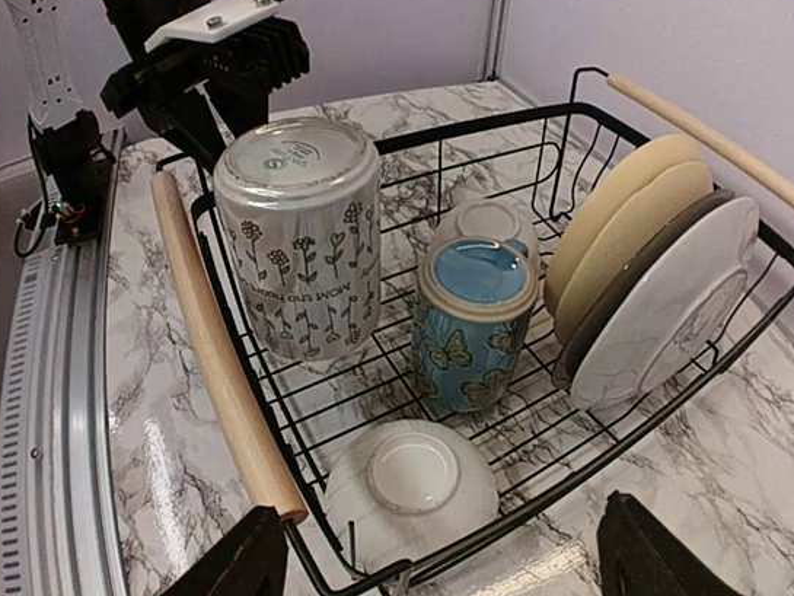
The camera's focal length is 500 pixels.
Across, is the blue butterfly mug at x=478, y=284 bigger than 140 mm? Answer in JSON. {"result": false}
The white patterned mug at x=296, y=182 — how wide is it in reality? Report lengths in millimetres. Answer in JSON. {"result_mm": 77}
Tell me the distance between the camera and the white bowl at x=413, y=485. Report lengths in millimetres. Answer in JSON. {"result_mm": 276}
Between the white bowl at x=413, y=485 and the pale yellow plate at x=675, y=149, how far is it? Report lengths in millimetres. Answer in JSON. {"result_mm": 298}
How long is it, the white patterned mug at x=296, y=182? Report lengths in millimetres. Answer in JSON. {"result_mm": 136}
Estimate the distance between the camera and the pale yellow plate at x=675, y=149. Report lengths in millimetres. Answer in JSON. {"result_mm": 340}
